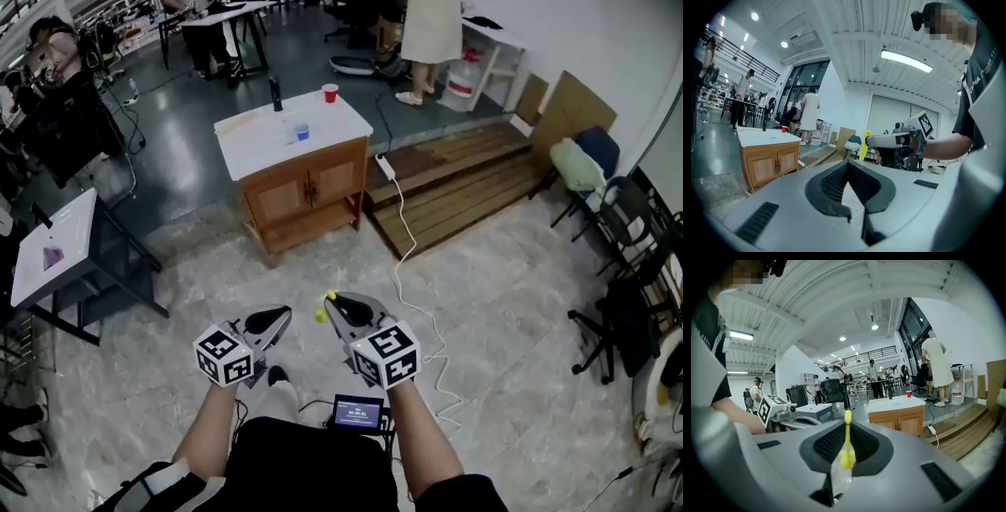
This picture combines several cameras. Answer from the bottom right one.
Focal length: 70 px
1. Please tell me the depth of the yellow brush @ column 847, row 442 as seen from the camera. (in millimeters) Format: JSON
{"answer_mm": 100}
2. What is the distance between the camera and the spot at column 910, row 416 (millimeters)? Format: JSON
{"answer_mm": 578}
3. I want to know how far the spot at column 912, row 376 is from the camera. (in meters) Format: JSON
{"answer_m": 2.467}
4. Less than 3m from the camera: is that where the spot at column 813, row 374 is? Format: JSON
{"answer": false}
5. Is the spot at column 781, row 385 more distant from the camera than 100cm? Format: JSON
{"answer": true}
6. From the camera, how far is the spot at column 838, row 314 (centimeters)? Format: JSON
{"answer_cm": 393.8}
